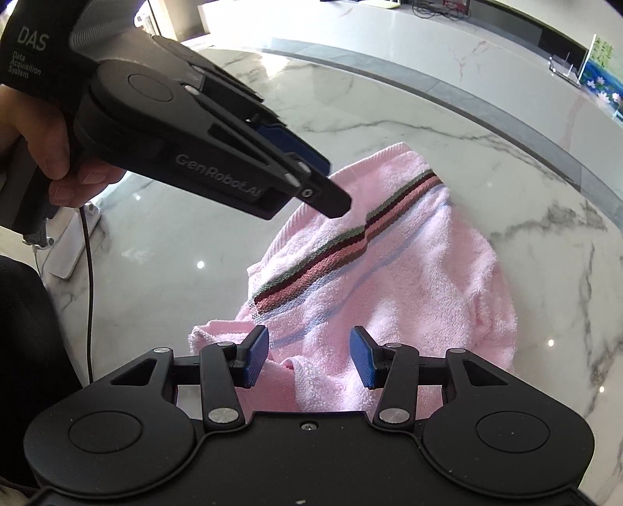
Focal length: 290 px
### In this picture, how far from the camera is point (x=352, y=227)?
Somewhere near 225 mm.

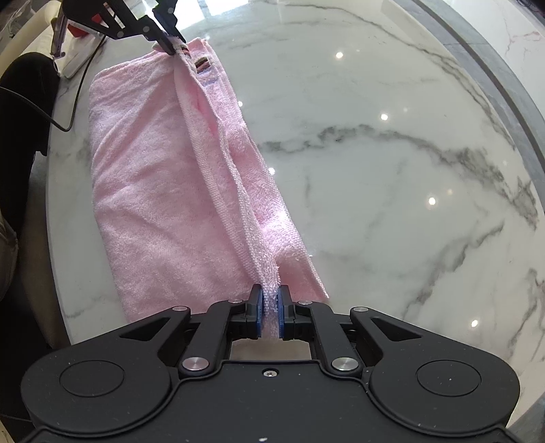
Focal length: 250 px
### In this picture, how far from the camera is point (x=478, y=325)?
Somewhere near 161 mm.

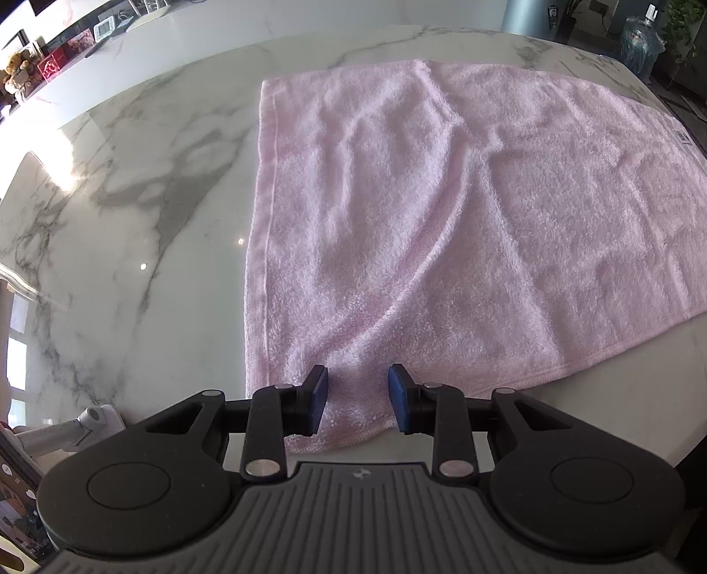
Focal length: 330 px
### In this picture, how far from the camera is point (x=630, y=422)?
Somewhere near 153 mm.

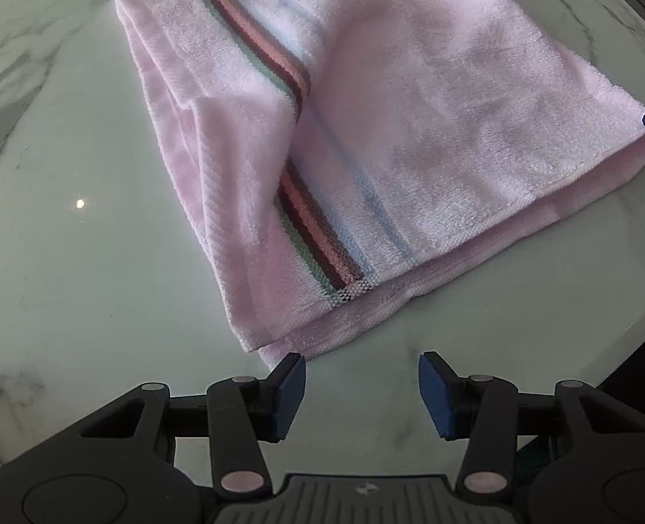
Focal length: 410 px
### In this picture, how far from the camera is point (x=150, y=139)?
Somewhere near 213 mm.

